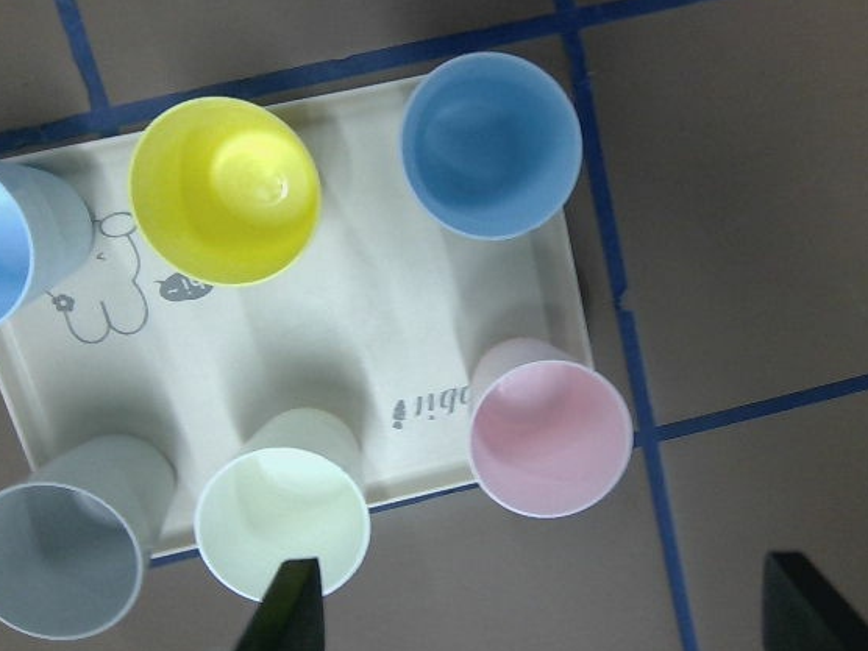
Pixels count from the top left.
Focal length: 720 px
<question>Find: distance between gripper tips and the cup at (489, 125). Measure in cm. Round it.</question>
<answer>25 cm</answer>
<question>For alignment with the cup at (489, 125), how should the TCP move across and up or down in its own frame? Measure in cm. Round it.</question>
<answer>left: 1 cm, up: 13 cm</answer>
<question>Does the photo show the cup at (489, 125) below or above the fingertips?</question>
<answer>above</answer>
